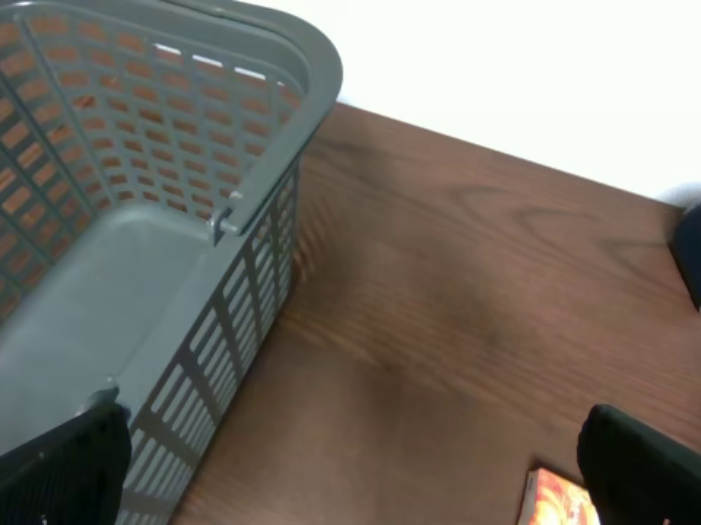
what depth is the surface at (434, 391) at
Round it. about 47 centimetres
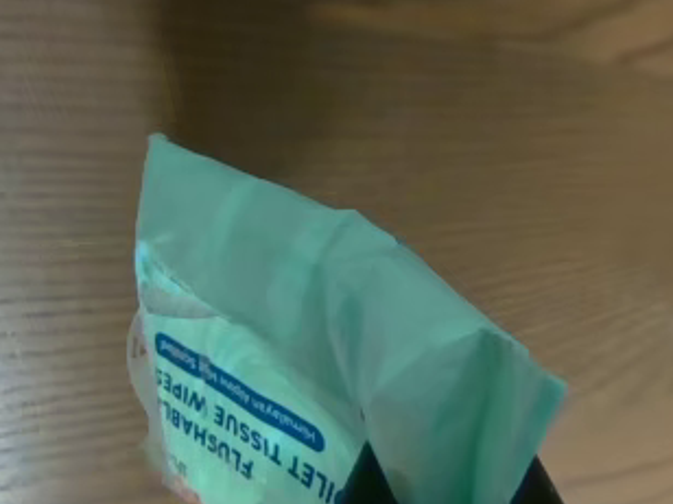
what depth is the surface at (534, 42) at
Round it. about 26 centimetres
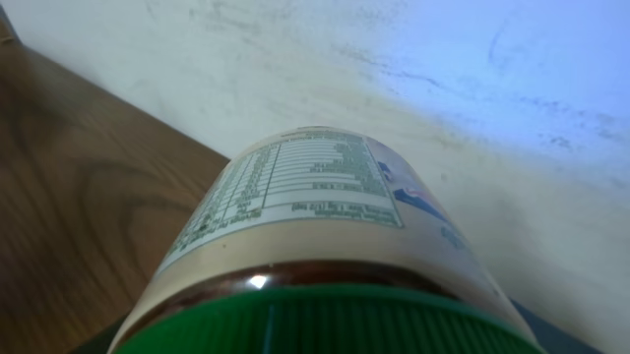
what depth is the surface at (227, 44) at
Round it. about 26 centimetres
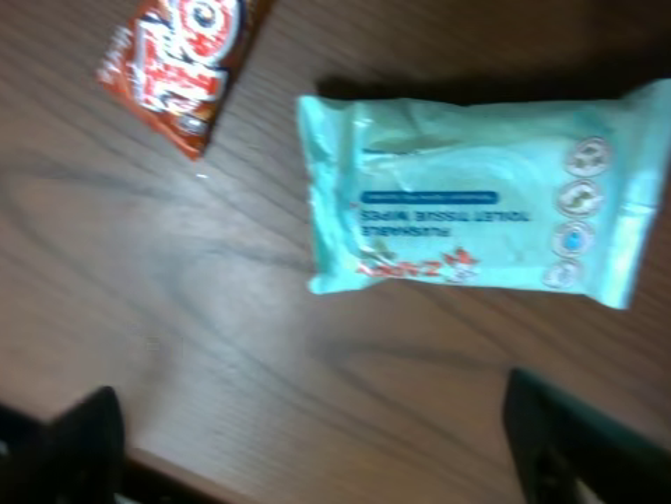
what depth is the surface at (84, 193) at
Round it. about 21 centimetres
